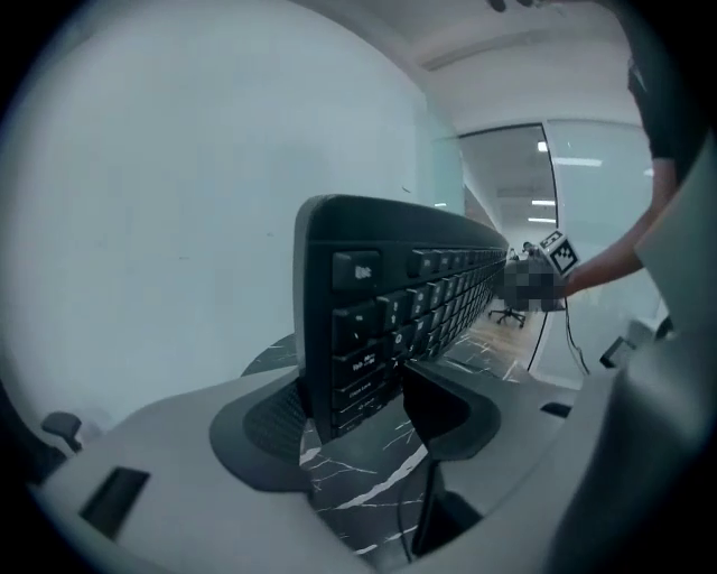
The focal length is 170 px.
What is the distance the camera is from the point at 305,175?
56.6 centimetres

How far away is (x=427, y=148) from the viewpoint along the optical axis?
104.2cm

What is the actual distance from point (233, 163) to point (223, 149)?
61 millimetres

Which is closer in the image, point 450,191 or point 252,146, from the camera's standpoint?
point 252,146

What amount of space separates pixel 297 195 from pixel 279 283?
328 mm

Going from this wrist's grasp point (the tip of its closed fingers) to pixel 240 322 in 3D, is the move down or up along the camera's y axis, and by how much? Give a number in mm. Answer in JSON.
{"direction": "down", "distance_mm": 74}

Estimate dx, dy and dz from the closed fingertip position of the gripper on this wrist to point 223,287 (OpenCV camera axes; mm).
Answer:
(-428, -43, 340)

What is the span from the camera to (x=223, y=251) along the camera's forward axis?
43.9 centimetres

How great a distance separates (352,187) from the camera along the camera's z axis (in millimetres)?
712

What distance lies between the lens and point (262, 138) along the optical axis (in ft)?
1.424

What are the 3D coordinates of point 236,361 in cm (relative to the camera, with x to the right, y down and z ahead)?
(-42.4, 27.2, 49.1)

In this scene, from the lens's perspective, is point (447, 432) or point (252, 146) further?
point (252, 146)

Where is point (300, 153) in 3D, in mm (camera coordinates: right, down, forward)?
(-217, -501, 533)

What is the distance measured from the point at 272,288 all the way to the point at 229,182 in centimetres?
38.3

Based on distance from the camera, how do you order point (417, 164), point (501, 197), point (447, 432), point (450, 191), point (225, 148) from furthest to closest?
point (501, 197)
point (450, 191)
point (417, 164)
point (225, 148)
point (447, 432)

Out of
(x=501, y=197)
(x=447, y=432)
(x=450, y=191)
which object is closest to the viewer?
(x=447, y=432)

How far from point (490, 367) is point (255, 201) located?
893 millimetres

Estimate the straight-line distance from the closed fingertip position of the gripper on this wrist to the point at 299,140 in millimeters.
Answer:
765

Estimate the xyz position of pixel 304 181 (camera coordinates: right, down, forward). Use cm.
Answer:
(-20.3, -39.1, 56.8)

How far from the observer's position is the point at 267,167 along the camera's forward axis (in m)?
0.472

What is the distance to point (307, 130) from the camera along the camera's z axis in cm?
52.5

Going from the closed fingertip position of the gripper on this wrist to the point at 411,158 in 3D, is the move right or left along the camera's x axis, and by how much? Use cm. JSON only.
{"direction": "right", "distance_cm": 35.4}

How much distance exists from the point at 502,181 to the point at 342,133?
12.131 ft

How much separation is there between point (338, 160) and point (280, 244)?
1.486 feet

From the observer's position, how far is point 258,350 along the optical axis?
535 mm

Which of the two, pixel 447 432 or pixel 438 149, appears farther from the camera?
pixel 438 149

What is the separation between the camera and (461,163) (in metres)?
1.382
